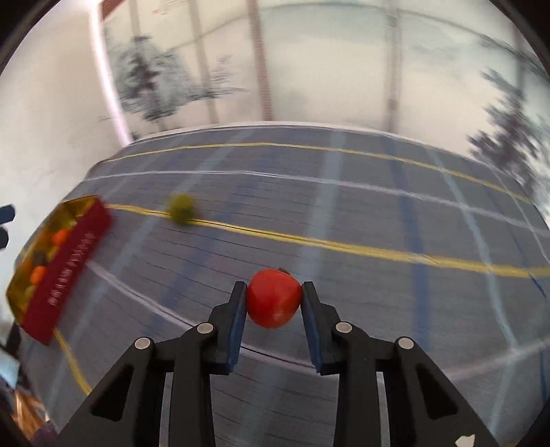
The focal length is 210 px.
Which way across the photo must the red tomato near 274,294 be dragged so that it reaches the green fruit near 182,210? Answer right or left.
Left.

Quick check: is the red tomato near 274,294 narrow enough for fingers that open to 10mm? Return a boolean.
False

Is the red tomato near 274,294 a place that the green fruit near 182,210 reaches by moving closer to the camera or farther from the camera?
Closer.

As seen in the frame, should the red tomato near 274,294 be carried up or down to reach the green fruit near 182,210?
Up.

